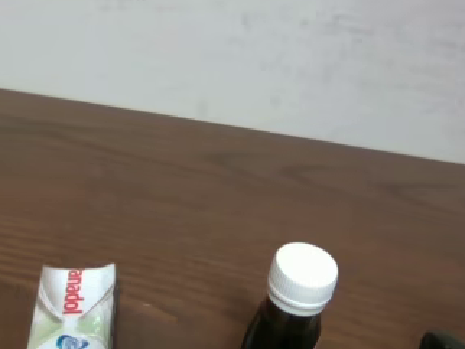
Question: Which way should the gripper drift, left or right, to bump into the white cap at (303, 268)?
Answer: right

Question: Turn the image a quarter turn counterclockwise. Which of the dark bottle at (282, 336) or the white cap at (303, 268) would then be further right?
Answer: the dark bottle

